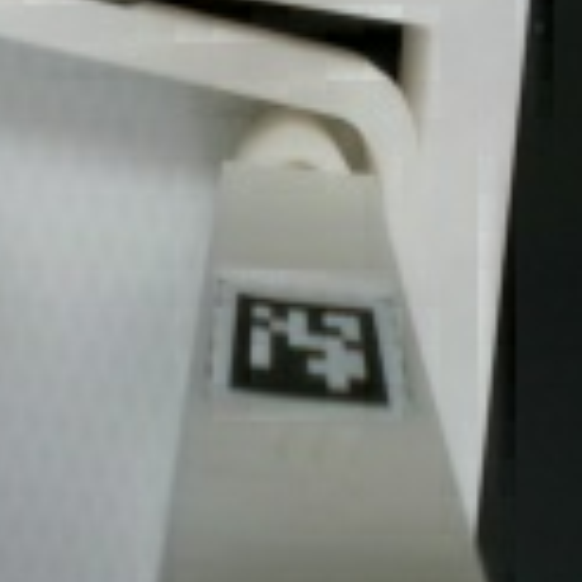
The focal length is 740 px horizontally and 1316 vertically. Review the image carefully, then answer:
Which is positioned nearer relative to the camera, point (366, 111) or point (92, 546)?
point (366, 111)

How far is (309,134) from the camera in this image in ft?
0.555

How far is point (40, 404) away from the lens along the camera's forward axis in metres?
0.194

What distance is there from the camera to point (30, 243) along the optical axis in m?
0.188

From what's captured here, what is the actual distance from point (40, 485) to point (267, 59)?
0.298 feet

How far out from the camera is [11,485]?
0.643ft

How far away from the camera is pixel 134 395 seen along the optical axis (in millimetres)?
195

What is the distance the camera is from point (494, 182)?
165 millimetres

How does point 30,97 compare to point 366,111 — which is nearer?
point 366,111

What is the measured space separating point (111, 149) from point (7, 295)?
0.034 metres

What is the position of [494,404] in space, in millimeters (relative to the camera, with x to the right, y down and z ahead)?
(55, 17, 201)

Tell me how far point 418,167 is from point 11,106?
98 millimetres

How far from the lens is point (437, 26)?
0.526ft

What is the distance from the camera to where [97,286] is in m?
0.191

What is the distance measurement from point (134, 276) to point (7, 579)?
59 mm

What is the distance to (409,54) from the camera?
166 millimetres

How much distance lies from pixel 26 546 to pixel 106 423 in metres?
0.029

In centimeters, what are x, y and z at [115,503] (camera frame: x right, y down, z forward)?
(-4.7, 3.2, 19.8)

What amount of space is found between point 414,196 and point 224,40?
4.5 centimetres

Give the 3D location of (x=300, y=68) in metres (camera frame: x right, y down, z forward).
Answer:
(0.002, -0.026, 0.160)

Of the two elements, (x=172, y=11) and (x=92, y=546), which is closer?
(x=172, y=11)
